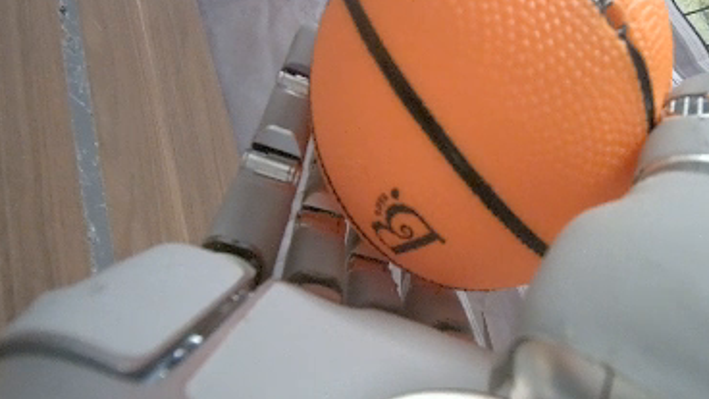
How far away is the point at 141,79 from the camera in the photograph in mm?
426

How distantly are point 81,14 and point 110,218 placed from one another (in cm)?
17.2

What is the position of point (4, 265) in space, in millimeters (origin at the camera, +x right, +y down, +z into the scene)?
(-151, 27, 220)

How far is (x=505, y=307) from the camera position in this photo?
0.455 m

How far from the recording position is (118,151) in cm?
34.4

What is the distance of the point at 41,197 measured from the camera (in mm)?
256

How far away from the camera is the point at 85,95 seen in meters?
0.336

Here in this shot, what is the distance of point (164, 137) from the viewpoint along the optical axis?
0.423 m

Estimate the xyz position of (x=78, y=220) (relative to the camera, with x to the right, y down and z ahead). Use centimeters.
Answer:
(-15.2, 1.1, 27.4)

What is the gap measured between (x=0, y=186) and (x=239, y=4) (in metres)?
0.543

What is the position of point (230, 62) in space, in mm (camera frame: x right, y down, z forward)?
(-172, -183, 669)

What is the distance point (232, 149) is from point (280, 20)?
210 millimetres

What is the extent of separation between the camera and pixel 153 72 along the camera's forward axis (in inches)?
18.09

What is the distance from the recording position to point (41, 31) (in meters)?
0.318

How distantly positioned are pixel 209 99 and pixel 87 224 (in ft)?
1.089

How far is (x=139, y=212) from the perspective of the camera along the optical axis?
13.18 inches
